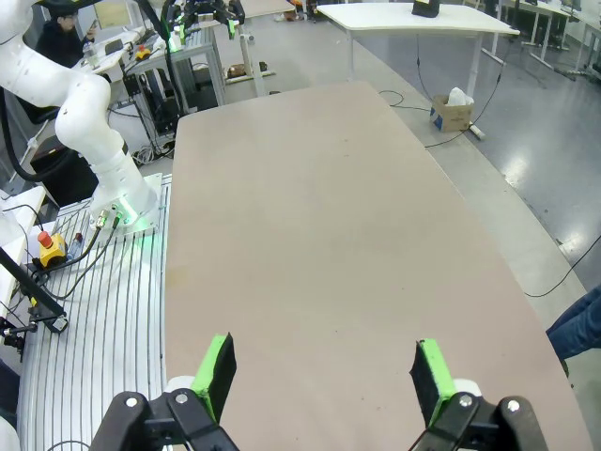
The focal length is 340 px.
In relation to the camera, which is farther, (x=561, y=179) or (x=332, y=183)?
(x=561, y=179)

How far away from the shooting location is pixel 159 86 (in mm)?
2393

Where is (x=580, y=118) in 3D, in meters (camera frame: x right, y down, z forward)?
(2.788, -1.181, 2.373)

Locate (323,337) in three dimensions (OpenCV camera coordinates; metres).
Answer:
(0.034, 0.149, 0.487)

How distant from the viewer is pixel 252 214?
25.99 inches

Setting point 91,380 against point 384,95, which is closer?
point 91,380

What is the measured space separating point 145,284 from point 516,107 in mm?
3211

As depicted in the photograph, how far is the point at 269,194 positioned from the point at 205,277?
22.4cm

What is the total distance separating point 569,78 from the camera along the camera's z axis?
299.6 centimetres

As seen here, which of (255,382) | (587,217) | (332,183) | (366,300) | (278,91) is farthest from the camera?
(278,91)

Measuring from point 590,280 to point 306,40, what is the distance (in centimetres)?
405.1

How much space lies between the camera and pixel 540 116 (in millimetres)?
2394

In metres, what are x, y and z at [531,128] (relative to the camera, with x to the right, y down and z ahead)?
(1.956, -0.924, 2.280)

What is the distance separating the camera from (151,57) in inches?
73.66

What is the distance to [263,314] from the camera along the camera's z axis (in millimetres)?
522

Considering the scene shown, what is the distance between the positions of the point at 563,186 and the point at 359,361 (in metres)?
2.291

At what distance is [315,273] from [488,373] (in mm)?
322

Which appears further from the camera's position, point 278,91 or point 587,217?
point 278,91

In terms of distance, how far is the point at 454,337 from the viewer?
1.510 feet

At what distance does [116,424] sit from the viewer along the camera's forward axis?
0.069 meters

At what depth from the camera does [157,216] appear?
2.902 ft

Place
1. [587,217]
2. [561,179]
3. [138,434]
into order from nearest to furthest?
[138,434] < [587,217] < [561,179]

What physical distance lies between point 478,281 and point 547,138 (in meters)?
2.577
